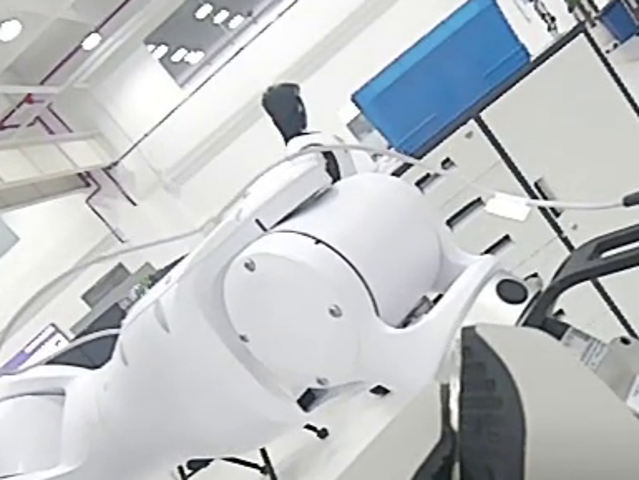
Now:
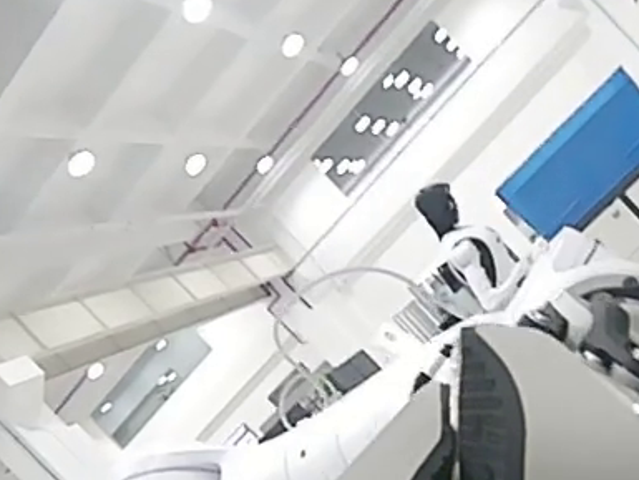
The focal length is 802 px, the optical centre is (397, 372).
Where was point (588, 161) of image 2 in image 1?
[445, 79]
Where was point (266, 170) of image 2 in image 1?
[92, 47]
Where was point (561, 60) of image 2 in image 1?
out of view
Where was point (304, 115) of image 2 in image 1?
out of view
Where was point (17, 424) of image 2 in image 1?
out of view
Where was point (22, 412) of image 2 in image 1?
out of view
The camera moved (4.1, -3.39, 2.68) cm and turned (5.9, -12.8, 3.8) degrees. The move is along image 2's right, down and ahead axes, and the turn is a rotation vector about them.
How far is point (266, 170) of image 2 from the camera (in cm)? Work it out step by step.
In image 1: (92, 47)
Lens distortion: small
Without the rotation = (92, 47) rotated by (-5.9, 12.8, -3.8) degrees = (274, 168)
Parallax in x = 274 - 266 = 8 px, too small to triangulate
Estimated depth: about 591.7 cm
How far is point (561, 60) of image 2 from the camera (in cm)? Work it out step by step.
In image 1: out of view, so can't triangulate
Estimated depth: about 538.9 cm
